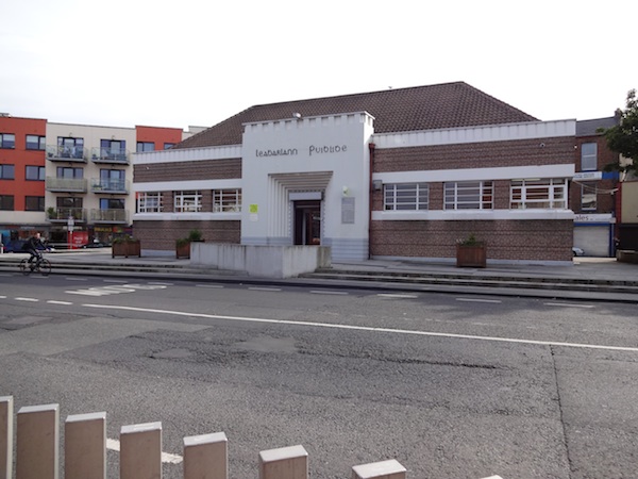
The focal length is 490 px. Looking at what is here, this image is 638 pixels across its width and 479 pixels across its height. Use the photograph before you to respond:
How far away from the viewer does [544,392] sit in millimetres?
4809

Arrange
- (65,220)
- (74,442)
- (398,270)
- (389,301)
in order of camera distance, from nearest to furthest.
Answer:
1. (74,442)
2. (389,301)
3. (398,270)
4. (65,220)

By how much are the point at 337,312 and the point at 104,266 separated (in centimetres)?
1465

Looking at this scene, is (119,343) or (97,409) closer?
(97,409)

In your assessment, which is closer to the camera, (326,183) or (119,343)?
(119,343)

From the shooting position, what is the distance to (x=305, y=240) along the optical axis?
1030 inches

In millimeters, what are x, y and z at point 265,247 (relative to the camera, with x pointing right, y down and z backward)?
(-1855, 275, -16812)

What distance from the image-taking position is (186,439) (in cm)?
180

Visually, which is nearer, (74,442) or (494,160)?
(74,442)

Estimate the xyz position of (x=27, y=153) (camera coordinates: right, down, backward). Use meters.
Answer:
(-31.18, -9.14, -52.00)

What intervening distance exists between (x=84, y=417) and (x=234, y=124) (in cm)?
3055

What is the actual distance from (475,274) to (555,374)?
36.2ft

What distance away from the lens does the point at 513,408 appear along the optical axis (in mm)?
4391

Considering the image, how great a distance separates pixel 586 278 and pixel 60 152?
52180mm

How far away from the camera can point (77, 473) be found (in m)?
1.92

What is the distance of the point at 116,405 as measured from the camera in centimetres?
450

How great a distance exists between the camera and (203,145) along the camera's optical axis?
1154 inches

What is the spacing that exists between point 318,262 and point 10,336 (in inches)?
465

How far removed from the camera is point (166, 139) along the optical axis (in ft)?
181

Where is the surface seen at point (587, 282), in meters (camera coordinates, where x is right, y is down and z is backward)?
(7.86, 1.26, -14.25)

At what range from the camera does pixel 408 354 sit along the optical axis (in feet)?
20.7

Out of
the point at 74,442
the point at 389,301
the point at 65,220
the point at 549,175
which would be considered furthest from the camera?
the point at 65,220

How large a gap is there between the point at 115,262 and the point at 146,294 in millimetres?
11223
